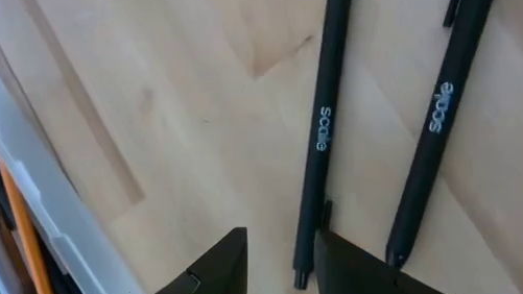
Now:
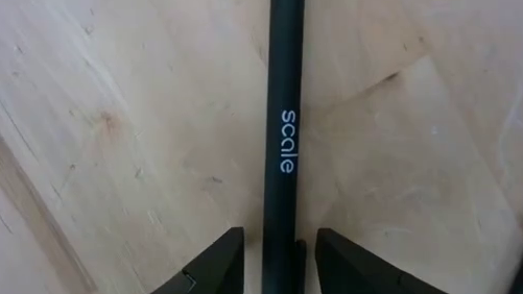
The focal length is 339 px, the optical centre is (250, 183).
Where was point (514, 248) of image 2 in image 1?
[411, 153]
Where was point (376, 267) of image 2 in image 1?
on the gripper
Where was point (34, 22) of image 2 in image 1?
[110, 40]
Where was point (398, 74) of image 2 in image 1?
[312, 36]
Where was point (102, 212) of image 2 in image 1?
[145, 147]
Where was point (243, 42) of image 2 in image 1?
[217, 32]
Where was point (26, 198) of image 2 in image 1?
[108, 142]
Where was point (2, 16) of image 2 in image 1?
[96, 39]
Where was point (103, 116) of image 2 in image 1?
[145, 88]
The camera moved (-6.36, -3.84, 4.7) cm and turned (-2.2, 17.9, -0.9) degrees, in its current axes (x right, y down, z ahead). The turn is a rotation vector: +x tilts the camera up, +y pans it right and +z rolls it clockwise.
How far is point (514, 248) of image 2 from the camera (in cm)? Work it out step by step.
Same point in image 1: (411, 153)
Lens distortion: small
Corrected for the turn = (411, 153) rotated by (2.2, -17.9, 0.9) degrees = (295, 145)
Shift in x = 295 - 514 = -219 px
Pixels from centre = 295 - 250 = 45 px
Depth = (focal length * move right - pixels from centre * move ahead) / shift = (339 * (-6.36) - 45 * 4.7) / (-219) = (-2156.04 - 211.5) / (-219) = -2367.54 / (-219) = 10.8 cm
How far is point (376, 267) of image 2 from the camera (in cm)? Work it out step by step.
Same point in image 1: it moves with the camera, so can't triangulate
Depth ~ 7.7 cm
